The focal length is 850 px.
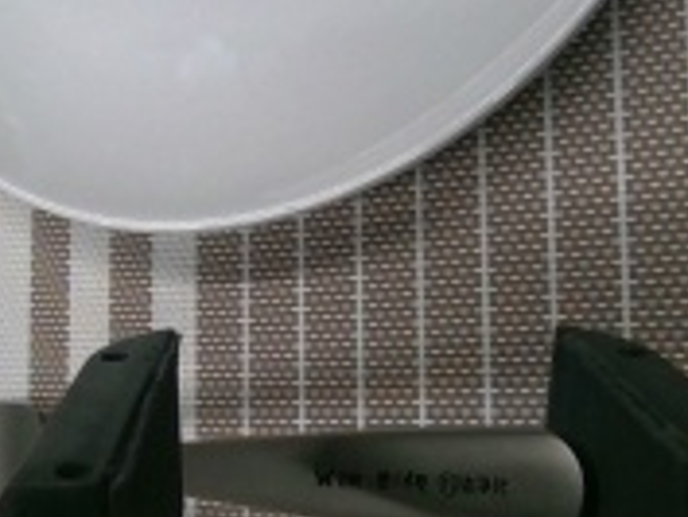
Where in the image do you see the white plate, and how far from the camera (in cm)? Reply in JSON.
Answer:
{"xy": [250, 25], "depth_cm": 18.9}

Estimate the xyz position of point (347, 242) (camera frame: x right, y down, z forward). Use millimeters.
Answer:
(1, -3, 178)

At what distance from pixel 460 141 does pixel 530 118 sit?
0.046 ft

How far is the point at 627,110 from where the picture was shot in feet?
0.542

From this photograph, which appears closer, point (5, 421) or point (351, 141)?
point (351, 141)

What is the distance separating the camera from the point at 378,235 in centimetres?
17.6

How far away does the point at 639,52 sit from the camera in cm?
16.6

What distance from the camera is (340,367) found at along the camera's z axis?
6.87 inches

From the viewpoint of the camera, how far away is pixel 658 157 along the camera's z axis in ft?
0.531

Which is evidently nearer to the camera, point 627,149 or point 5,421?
point 627,149

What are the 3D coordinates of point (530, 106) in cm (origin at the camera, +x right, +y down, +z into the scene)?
(3.6, -2.9, 17.1)

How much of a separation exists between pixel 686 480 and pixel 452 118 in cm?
9.4

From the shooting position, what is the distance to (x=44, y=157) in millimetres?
188

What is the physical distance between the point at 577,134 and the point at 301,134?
54 mm

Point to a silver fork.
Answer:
(386, 487)

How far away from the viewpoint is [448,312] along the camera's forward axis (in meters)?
0.169

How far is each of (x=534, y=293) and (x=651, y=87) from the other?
0.044 meters

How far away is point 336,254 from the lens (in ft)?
0.586
